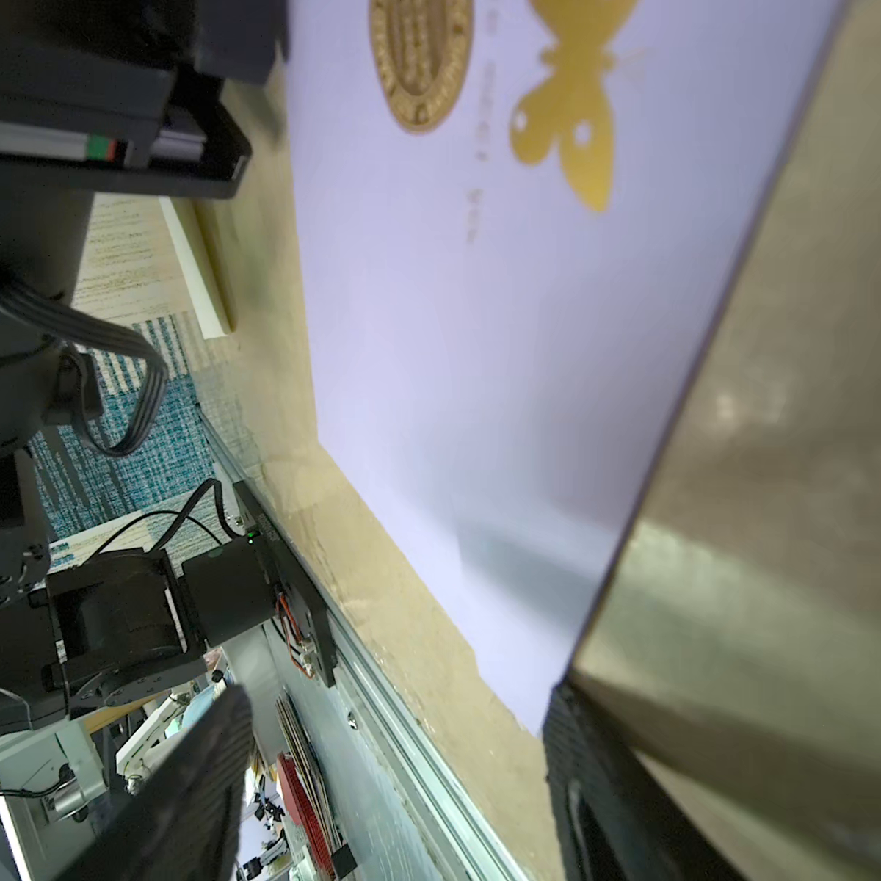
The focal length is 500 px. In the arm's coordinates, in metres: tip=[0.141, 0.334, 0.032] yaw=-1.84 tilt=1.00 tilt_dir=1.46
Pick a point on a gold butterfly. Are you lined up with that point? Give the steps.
Gold butterfly: at (564, 111)
Spot straight below the gripper: (512, 644)
Offset right in the image ≈ -0.005 m (measured in the arm's xy plane; from this camera angle, the point appears right of the landing spot)
Offset up in the image ≈ 0.092 m
Image right, in the arm's axes = (cos(yaw), sin(yaw)) = (cos(-1.84), sin(-1.84)) = (-0.266, -0.964)
Image up, in the arm's axes = (-sin(yaw), cos(yaw)) = (0.964, -0.266)
Move = offset right * image right + offset up * image up = -0.005 * (-0.266, -0.964) + 0.092 * (0.964, -0.266) = (0.090, -0.020) m
Goal = tip + move = (0.141, 0.334) + (0.090, -0.020) = (0.231, 0.314) m
Distance to move = sqrt(0.090^2 + (-0.020)^2) = 0.092 m
Lined up (within 0.02 m)? 0.092 >= 0.02, so no
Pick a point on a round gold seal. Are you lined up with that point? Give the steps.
Round gold seal: at (422, 31)
Spot straight below the gripper: (512, 644)
Offset right in the image ≈ -0.034 m
Offset up in the image ≈ 0.101 m
Image right, in the arm's axes = (cos(yaw), sin(yaw)) = (cos(-1.84), sin(-1.84)) = (-0.266, -0.964)
Image up, in the arm's axes = (-sin(yaw), cos(yaw)) = (0.964, -0.266)
Move = offset right * image right + offset up * image up = -0.034 * (-0.266, -0.964) + 0.101 * (0.964, -0.266) = (0.106, 0.006) m
Goal = tip + move = (0.141, 0.334) + (0.106, 0.006) = (0.247, 0.340) m
Distance to move = sqrt(0.106^2 + 0.006^2) = 0.106 m
Lined up (within 0.02 m)? 0.106 >= 0.02, so no
